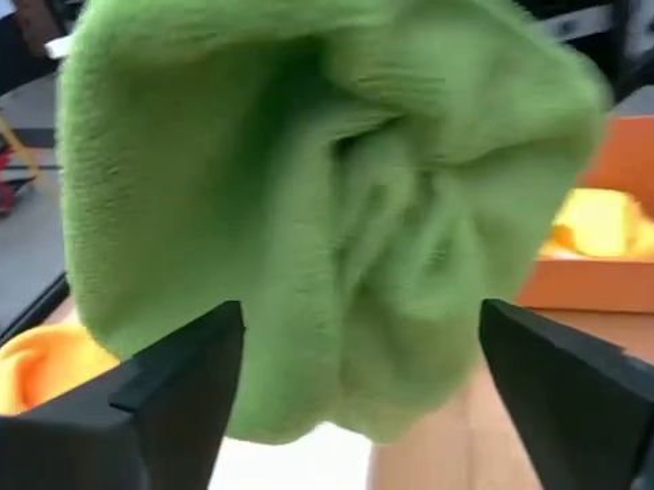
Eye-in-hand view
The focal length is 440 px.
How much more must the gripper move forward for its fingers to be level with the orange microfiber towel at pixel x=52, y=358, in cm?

Approx. 24.7cm

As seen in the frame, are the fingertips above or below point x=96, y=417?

Above

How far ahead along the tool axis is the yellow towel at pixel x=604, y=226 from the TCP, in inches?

Approx. 12.4in

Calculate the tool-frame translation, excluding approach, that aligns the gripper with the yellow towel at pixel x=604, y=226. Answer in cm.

Right 26.8cm, down 6.9cm

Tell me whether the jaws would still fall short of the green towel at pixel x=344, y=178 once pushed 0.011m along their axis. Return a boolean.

True

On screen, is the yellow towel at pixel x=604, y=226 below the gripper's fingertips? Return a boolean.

False

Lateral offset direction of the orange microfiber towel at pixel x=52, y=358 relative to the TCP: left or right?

Left

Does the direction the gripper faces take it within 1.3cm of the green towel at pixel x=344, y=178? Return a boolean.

False

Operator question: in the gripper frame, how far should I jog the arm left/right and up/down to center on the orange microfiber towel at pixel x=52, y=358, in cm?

Left 25.6cm, down 17.7cm

